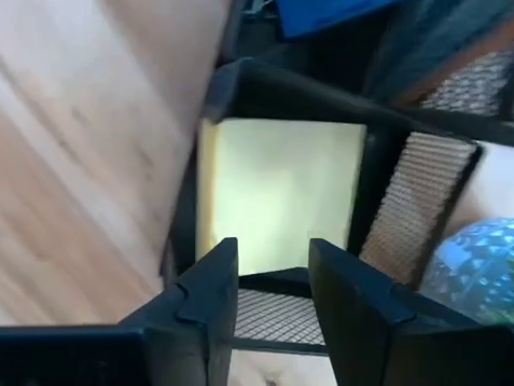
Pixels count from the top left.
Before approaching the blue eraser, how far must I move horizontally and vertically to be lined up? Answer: right: 1.4 cm / up: 7.3 cm
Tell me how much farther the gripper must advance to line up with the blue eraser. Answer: about 5.8 cm
